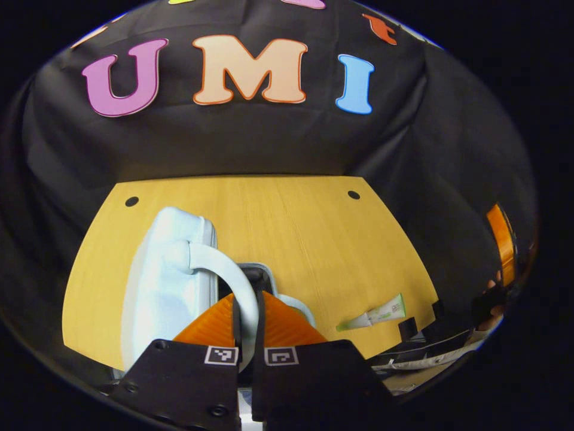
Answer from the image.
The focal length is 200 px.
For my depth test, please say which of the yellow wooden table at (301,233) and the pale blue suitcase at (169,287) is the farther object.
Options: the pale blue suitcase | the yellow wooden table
the yellow wooden table
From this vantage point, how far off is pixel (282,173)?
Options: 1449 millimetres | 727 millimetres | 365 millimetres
727 millimetres
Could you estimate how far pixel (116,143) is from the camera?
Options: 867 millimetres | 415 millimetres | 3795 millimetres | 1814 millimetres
415 millimetres
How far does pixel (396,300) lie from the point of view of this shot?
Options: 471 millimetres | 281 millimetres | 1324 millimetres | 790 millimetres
281 millimetres
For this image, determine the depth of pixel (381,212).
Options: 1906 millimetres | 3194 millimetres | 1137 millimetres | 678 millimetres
678 millimetres
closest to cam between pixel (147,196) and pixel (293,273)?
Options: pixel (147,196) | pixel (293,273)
pixel (293,273)
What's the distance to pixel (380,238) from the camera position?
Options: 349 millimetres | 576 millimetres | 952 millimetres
576 millimetres
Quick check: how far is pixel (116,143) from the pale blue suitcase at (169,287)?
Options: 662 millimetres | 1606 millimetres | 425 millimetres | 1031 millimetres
662 millimetres
